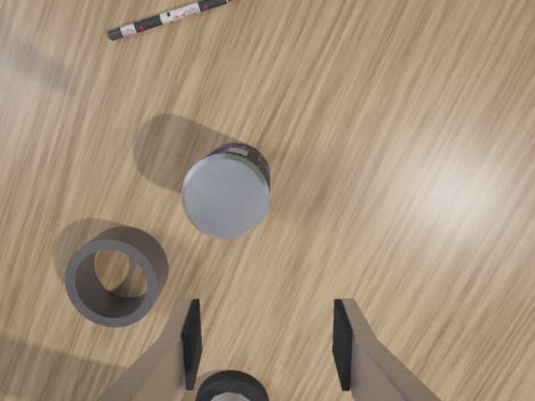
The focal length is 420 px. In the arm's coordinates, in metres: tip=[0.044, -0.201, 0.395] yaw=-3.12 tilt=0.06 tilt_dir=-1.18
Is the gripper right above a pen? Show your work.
Pen: at (173, 15)
Going straight down, the gripper lands at: (271, 173)
Error right in the image: about -0.096 m
Error up in the image: about 0.161 m
Image right, in the arm's axes = (cos(yaw), sin(yaw)) = (cos(-3.12), sin(-3.12)) = (-1.000, -0.022)
Image up, in the arm's axes = (-sin(yaw), cos(yaw)) = (0.022, -1.000)
Move = error right * image right + error up * image up = -0.096 * (-1.000, -0.022) + 0.161 * (0.022, -1.000) = (0.100, -0.159) m
Target = tip + move = (0.044, -0.201) + (0.100, -0.159) = (0.144, -0.360) m
Distance to move = sqrt(0.100^2 + (-0.159)^2) = 0.188 m
Lined up (within 0.02 m)? 0.188 >= 0.02, so no
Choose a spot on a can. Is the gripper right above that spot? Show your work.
Can: at (228, 192)
Going straight down, the gripper lands at: (271, 173)
Error right in the image: about -0.035 m
Error up in the image: about 0.003 m
Image right, in the arm's axes = (cos(yaw), sin(yaw)) = (cos(-3.12), sin(-3.12)) = (-1.000, -0.022)
Image up, in the arm's axes = (-sin(yaw), cos(yaw)) = (0.022, -1.000)
Move = error right * image right + error up * image up = -0.035 * (-1.000, -0.022) + 0.003 * (0.022, -1.000) = (0.035, -0.002) m
Target = tip + move = (0.044, -0.201) + (0.035, -0.002) = (0.079, -0.203) m
Distance to move = sqrt(0.035^2 + (-0.002)^2) = 0.035 m
Lined up (within 0.02 m)? 0.035 >= 0.02, so no
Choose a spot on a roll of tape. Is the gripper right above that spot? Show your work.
Roll of tape: at (101, 297)
Going straight down, the gripper lands at: (271, 173)
Error right in the image: about -0.191 m
Error up in the image: about -0.136 m
Image right, in the arm's axes = (cos(yaw), sin(yaw)) = (cos(-3.12), sin(-3.12)) = (-1.000, -0.022)
Image up, in the arm's axes = (-sin(yaw), cos(yaw)) = (0.022, -1.000)
Move = error right * image right + error up * image up = -0.191 * (-1.000, -0.022) + (-0.136) * (0.022, -1.000) = (0.188, 0.140) m
Target = tip + move = (0.044, -0.201) + (0.188, 0.140) = (0.232, -0.061) m
Distance to move = sqrt(0.188^2 + 0.140^2) = 0.234 m
Lined up (within 0.02 m)? 0.234 >= 0.02, so no
